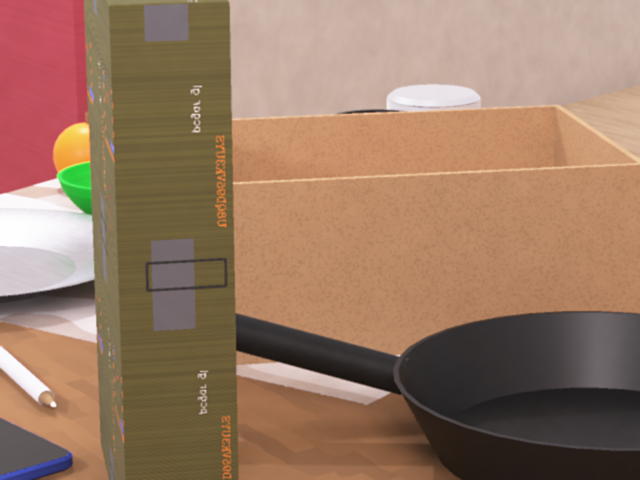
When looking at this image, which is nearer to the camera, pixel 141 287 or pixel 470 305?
pixel 141 287

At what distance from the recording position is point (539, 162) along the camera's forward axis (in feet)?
4.937

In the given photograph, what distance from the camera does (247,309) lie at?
1.288m

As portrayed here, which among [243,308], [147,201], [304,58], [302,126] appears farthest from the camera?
[304,58]

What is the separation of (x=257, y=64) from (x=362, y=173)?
3.616 meters

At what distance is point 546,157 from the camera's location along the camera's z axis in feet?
4.936

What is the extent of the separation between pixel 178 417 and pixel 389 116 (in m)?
0.543

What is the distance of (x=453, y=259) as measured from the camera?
1.304 metres

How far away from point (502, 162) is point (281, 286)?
0.918 feet

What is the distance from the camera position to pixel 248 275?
1282 millimetres

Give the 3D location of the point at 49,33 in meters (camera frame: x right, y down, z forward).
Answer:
(-0.346, -0.264, 2.575)

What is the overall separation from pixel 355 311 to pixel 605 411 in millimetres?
188

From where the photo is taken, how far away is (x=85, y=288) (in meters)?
1.466

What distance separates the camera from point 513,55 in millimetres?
5891

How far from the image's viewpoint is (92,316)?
1400 mm

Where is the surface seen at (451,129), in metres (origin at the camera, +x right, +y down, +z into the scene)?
(0.097, -0.082, 1.486)

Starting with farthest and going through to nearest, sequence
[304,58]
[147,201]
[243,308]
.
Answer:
[304,58], [243,308], [147,201]

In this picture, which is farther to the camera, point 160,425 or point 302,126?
point 302,126

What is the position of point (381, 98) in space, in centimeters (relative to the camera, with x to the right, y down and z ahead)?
(16.7, -38.5, 546.6)

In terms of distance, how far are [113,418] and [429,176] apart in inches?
13.02

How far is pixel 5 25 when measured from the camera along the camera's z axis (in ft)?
8.808

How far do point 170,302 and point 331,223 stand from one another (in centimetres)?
33.5
